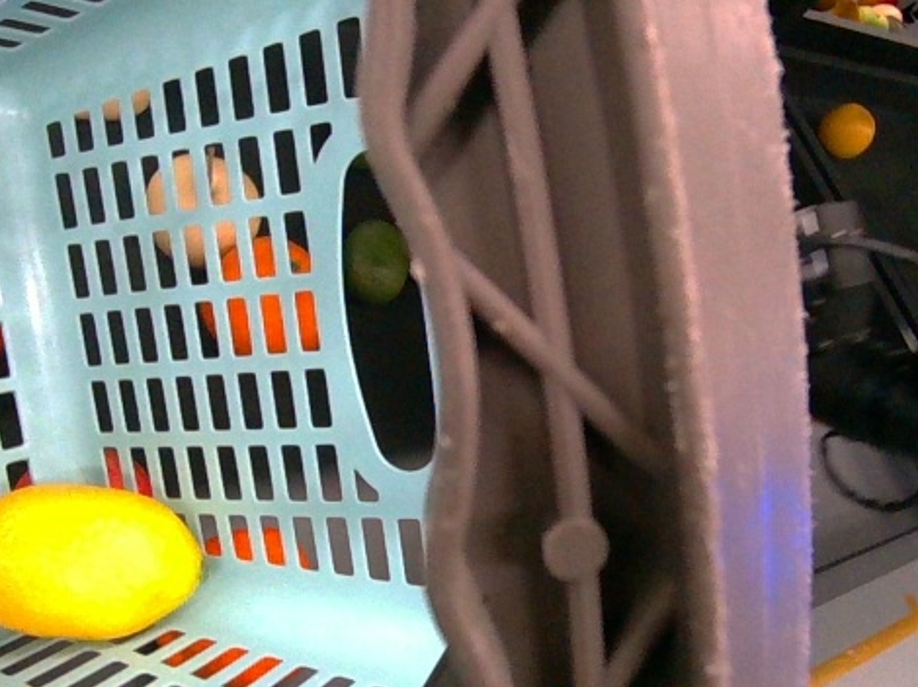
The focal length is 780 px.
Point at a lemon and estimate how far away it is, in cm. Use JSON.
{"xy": [59, 561], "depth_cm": 27.2}
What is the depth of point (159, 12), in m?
0.260
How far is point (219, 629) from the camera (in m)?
0.284
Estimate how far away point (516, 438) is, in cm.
7.4
